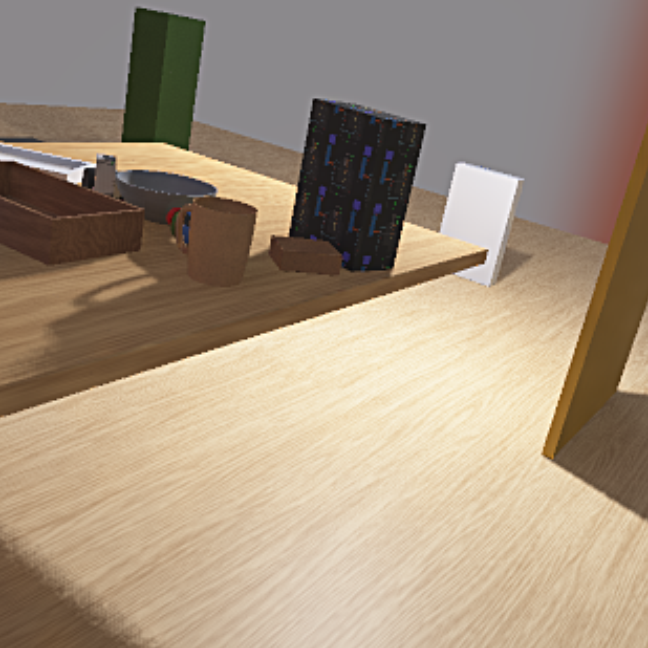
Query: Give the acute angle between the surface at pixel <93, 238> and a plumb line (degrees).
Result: 0
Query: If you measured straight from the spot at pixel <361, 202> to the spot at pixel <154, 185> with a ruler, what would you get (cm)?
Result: 36.3
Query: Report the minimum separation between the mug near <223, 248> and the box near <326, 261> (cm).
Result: 7.7
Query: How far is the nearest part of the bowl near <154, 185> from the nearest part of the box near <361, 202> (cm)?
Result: 12.0
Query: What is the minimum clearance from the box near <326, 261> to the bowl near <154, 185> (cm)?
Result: 12.0
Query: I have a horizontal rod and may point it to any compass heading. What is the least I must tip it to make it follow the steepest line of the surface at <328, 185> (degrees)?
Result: 90
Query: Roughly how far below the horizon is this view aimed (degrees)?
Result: 20
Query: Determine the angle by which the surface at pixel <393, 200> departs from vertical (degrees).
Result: 0
